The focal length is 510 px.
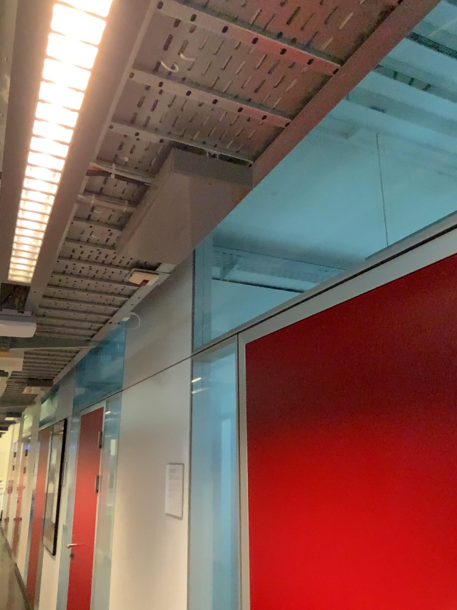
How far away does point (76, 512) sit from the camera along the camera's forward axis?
4.16 m

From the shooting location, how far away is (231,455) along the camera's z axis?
6.89ft

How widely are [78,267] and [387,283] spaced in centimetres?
100

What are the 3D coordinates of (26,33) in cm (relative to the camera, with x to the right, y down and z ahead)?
(-27, -36, 69)

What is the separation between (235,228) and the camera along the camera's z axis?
8.60 feet

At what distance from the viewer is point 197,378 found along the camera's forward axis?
2.23m

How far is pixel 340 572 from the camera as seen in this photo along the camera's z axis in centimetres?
118

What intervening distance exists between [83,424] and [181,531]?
7.90 feet

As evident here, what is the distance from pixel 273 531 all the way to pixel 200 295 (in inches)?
45.0

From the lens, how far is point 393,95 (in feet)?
7.86

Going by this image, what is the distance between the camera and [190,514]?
2.04m

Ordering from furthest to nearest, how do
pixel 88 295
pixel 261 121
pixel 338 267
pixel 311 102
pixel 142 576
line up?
1. pixel 338 267
2. pixel 142 576
3. pixel 88 295
4. pixel 261 121
5. pixel 311 102

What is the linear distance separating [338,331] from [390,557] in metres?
0.53

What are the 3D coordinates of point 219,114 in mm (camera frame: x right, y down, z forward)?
(-16, -345, 953)

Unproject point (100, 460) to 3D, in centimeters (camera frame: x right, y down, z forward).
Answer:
(-103, 130, 411)

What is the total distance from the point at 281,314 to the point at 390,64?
1336 millimetres

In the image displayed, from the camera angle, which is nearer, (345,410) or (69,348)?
(345,410)

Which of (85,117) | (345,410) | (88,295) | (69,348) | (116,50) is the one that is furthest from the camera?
(69,348)

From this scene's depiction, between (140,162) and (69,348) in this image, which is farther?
(69,348)

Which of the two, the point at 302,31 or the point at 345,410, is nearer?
the point at 302,31

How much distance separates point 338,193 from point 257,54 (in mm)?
2165

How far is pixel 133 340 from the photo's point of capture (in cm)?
324

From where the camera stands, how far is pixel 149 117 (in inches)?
37.6
